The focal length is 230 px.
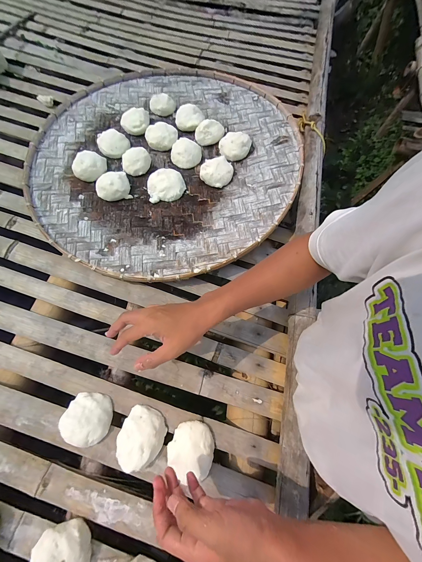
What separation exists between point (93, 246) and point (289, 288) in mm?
444

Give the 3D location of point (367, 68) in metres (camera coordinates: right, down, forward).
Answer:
(1.329, -1.808, 1.984)

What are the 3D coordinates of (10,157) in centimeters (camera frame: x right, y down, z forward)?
(-54.9, -33.8, 64.0)

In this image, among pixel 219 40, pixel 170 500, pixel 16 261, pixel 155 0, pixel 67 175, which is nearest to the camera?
pixel 170 500

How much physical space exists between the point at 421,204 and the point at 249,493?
1.604 feet

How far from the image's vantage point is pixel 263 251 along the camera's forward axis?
578 mm

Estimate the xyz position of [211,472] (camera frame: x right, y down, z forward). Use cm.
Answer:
(0.1, 34.0, 41.4)

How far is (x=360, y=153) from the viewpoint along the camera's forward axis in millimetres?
1569

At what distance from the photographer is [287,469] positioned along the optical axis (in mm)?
378

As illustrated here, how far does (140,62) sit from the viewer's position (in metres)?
0.815

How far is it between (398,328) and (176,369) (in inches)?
15.31

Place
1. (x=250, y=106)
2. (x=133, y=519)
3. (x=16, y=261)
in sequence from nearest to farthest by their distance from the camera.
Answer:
1. (x=133, y=519)
2. (x=16, y=261)
3. (x=250, y=106)

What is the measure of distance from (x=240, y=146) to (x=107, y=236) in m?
0.423

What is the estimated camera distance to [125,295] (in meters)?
0.521

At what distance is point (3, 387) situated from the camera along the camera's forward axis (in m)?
0.447

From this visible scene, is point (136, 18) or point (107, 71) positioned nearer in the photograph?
point (107, 71)

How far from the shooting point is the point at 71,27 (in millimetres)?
883

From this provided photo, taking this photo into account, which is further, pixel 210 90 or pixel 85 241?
pixel 210 90

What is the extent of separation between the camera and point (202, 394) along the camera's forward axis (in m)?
0.460

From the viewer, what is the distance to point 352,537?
0.875ft

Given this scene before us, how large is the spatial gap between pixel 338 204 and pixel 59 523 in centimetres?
156.3

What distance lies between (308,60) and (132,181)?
0.810m

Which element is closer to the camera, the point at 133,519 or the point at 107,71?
the point at 133,519
